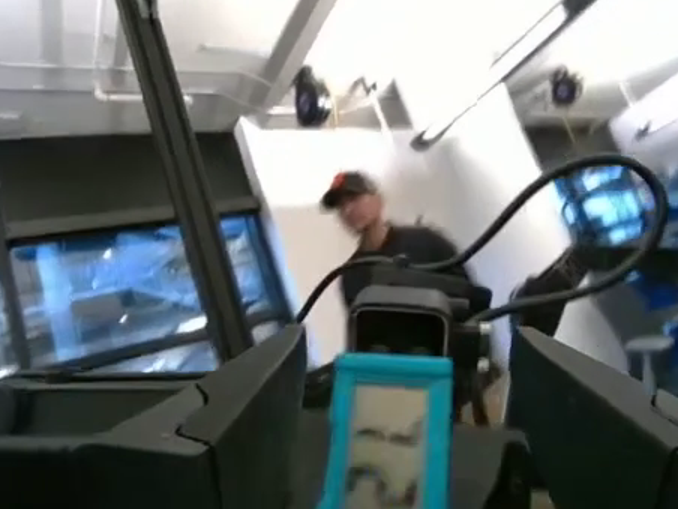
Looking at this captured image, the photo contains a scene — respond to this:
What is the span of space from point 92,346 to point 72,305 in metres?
0.247

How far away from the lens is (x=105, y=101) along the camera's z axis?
8.933 feet

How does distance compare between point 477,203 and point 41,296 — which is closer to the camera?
point 41,296

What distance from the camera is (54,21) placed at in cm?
220.8

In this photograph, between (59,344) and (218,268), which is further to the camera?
(59,344)

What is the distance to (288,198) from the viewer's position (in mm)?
3007

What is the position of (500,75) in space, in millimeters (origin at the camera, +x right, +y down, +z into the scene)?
(867, -957, 2571)

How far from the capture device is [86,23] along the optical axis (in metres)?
2.267

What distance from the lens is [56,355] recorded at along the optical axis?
2.586m

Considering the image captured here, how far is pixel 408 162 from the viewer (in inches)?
130.46

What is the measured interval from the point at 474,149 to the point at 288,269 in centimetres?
163.0

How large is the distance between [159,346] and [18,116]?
1.413 meters

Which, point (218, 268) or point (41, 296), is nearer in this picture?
point (218, 268)

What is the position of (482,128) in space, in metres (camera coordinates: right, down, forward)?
(1.046, -0.916, 3.498)

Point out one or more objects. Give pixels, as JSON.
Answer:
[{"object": "block", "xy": [387, 439]}]

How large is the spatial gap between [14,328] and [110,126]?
4.014ft

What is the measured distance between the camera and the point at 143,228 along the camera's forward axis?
292.2cm

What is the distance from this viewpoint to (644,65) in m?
3.918
